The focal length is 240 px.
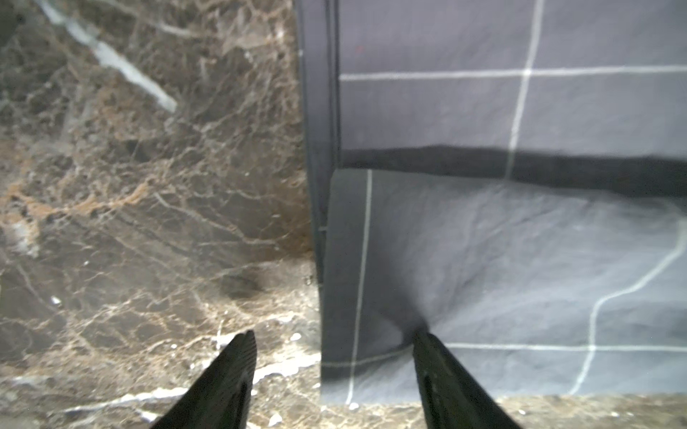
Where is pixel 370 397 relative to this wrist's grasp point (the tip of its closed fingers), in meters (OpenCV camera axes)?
(0.014, 0.027, 0.011)

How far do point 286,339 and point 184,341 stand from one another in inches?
2.02

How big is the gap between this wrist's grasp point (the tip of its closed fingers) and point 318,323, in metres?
0.02

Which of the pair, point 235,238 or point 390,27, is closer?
point 390,27

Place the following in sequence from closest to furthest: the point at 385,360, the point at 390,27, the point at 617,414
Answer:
the point at 390,27 → the point at 385,360 → the point at 617,414

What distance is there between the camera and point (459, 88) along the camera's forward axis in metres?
0.08

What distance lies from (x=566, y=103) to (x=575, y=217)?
1.42 inches

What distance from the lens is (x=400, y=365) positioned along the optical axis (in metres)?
0.10

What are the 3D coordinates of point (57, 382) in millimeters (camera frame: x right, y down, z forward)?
(-151, 87, 128)

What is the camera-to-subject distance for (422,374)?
87 mm

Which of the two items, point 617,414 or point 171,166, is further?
point 617,414

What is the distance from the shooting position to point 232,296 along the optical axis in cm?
11.3

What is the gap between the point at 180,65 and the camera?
8.6cm

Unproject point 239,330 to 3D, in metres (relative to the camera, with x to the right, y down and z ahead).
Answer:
(-0.049, 0.056, 0.118)

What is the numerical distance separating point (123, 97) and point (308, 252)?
89mm

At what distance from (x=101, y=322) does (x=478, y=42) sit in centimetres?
19.5

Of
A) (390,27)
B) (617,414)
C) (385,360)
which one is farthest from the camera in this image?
(617,414)

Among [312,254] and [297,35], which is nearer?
[297,35]

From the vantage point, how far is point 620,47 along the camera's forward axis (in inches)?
3.02

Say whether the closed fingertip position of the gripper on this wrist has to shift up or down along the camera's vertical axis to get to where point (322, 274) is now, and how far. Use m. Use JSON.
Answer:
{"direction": "up", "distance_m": 0.023}

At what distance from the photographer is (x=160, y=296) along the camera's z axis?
113 mm

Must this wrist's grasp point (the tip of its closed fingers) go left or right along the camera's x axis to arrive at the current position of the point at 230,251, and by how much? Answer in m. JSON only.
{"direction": "left", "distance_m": 0.048}

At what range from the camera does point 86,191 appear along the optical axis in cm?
9.9

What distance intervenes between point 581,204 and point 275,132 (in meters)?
0.11

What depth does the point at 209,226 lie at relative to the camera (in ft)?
0.34

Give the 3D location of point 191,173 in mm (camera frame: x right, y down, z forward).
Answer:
(-60, -14, 97)

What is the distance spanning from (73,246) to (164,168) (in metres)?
0.06
